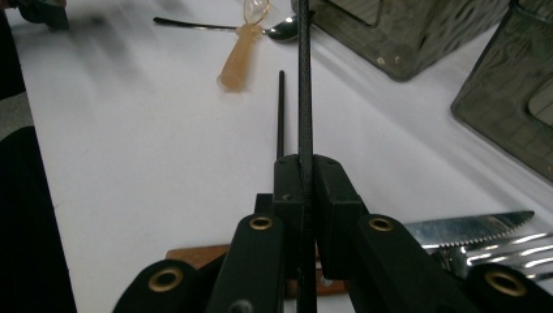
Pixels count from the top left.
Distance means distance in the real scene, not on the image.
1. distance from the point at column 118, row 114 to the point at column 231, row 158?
approx. 11.8 cm
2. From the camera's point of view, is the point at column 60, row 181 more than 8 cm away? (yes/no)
yes
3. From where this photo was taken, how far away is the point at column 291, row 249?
approx. 7.5 cm
